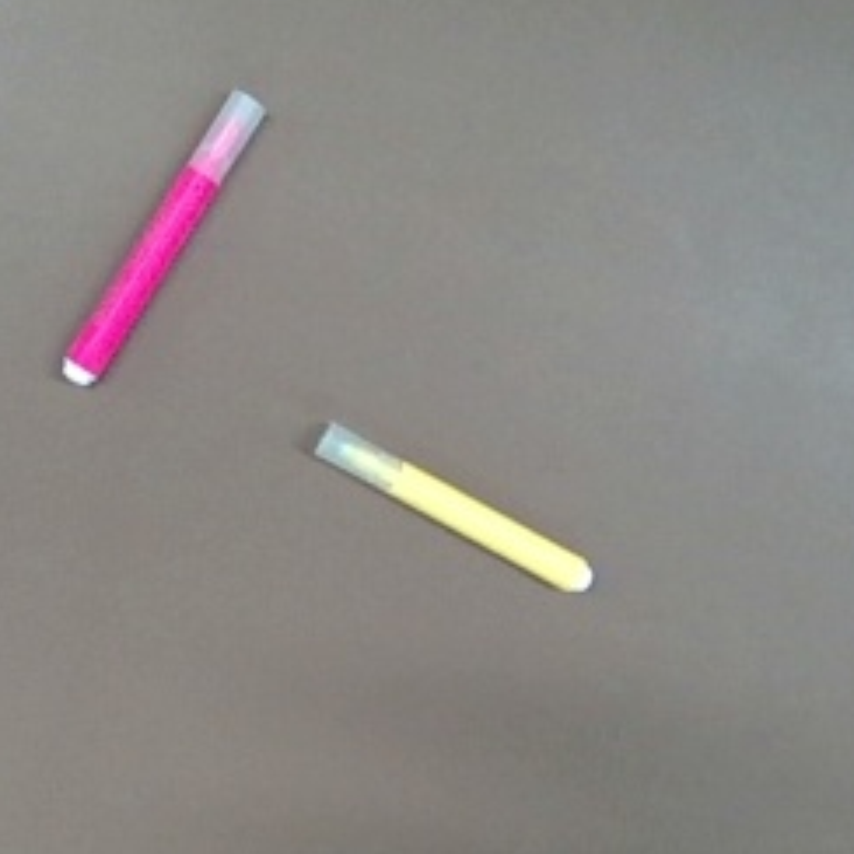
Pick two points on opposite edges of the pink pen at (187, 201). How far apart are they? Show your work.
True size ~ 13.3 cm
Opposite edges: (74, 379), (253, 99)
Size in pixels = sqrt((253 - 74)**2 + (379 - 99)**2) = 332 px
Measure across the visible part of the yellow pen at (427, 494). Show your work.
True size ~ 13.3 cm
Opposite edges: (323, 437), (590, 584)
Size in pixels = sqrt((590 - 323)**2 + (584 - 437)**2) = 305 px
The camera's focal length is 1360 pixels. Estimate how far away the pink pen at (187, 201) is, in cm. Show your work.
Distance from the camera = focal length * true size / size in pixels = 1360 * 13.3 / 332 = 54.5 cm
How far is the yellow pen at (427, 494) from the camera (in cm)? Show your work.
Distance from the camera = focal length * true size / size in pixels = 1360 * 13.3 / 305 = 59.3 cm
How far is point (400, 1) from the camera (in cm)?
54.6
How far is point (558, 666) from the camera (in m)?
0.600
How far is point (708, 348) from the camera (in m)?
0.580
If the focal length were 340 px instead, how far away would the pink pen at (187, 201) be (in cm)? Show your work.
Distance from the camera = focal length * true size / size in pixels = 340 * 13.3 / 332 = 13.6 cm
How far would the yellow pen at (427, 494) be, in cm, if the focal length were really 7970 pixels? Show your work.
Distance from the camera = focal length * true size / size in pixels = 7970 * 13.3 / 305 = 347.5 cm
